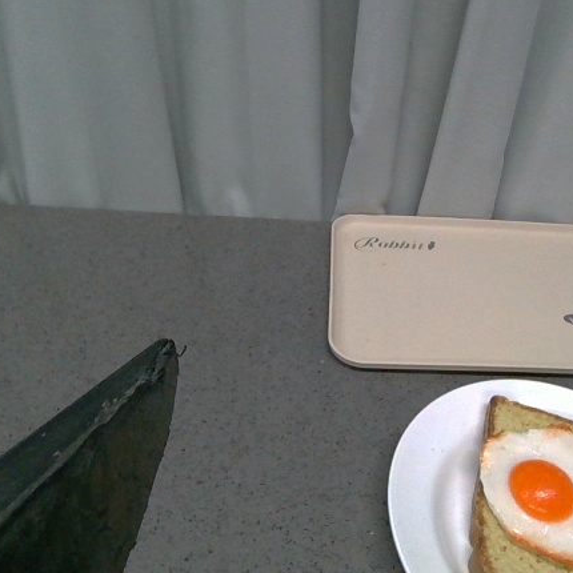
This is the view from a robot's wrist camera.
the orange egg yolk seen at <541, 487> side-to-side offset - 12.1cm right
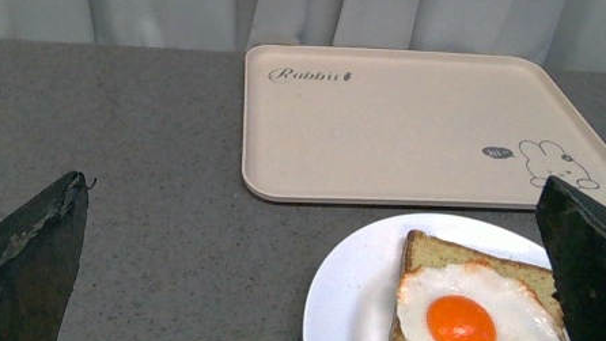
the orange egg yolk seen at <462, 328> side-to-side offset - 12.2cm right
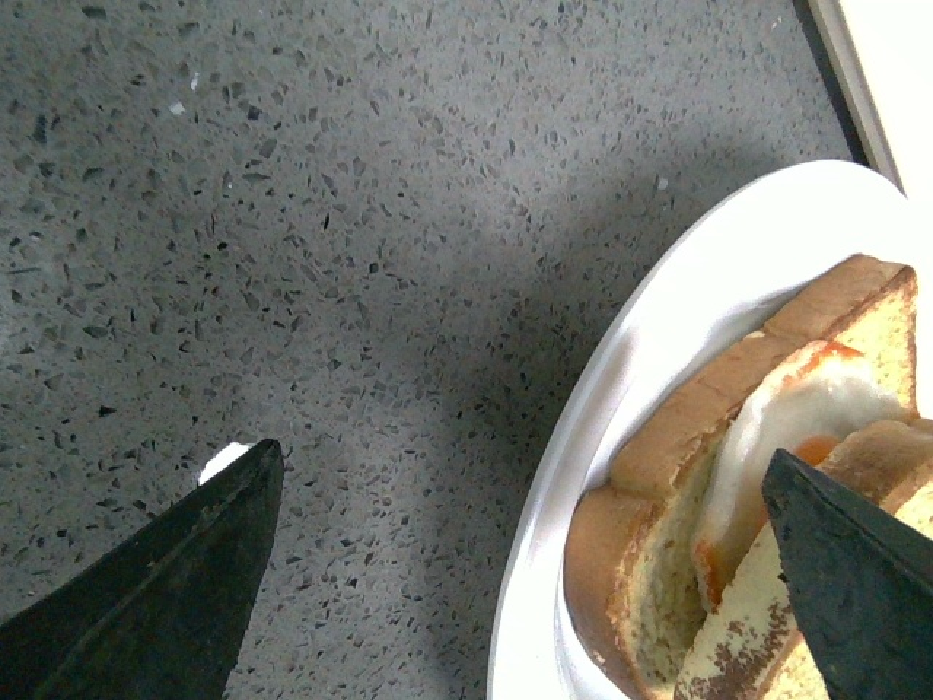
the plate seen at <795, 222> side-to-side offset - 7.7cm right
